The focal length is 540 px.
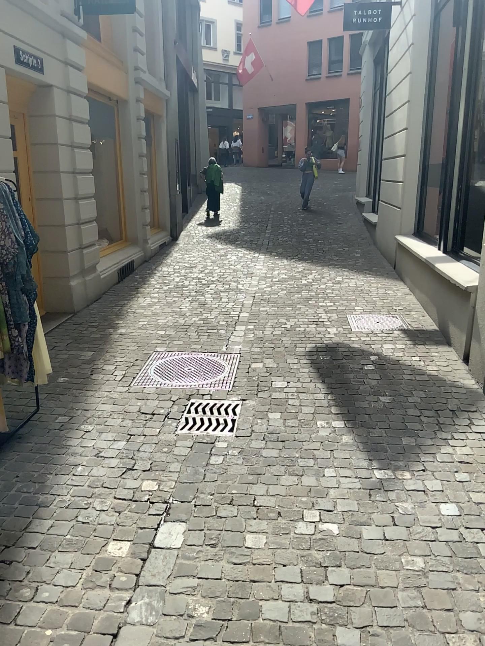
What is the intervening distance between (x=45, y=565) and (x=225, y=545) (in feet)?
2.46

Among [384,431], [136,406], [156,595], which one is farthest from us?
[136,406]

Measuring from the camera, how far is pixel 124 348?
4824 mm

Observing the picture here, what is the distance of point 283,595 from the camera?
2.07m

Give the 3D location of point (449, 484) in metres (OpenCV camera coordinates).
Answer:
(1.08, 0.88, 2.80)

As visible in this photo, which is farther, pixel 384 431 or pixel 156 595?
pixel 384 431

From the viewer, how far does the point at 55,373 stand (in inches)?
172

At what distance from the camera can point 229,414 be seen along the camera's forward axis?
3721mm

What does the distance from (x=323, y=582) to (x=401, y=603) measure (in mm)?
299

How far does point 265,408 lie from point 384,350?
5.33ft

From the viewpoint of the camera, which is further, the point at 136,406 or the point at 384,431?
the point at 136,406

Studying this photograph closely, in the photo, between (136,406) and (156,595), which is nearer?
(156,595)

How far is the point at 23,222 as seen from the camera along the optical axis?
3.24 m

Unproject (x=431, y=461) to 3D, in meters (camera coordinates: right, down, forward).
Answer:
(1.07, 0.82, 3.02)

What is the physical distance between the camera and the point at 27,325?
132 inches

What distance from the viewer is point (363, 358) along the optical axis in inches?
186

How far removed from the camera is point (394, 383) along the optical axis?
164 inches

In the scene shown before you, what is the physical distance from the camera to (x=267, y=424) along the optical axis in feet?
11.7

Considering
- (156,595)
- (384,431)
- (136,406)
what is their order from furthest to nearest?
(136,406)
(384,431)
(156,595)

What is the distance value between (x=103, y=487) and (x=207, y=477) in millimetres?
545

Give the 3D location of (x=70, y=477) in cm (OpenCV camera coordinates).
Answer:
(-92, 87, 290)

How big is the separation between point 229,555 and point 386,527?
0.73 metres

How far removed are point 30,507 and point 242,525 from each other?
103 cm
